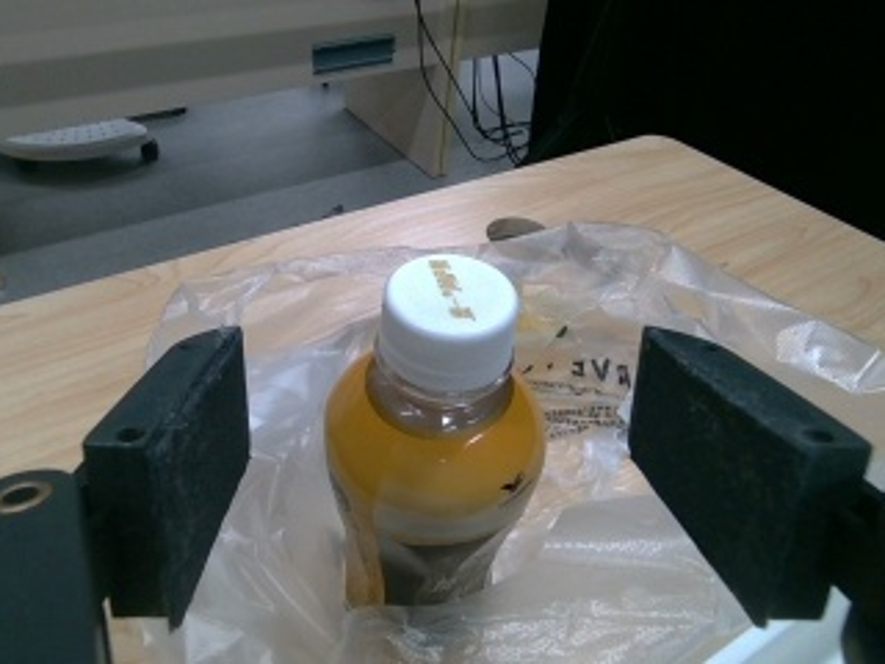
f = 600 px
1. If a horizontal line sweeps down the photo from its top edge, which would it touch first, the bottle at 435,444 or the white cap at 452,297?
the white cap
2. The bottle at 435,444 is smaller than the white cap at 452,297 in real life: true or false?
false
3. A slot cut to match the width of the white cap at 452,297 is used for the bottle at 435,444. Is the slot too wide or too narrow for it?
too narrow
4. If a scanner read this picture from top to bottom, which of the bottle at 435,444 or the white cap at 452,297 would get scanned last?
the bottle
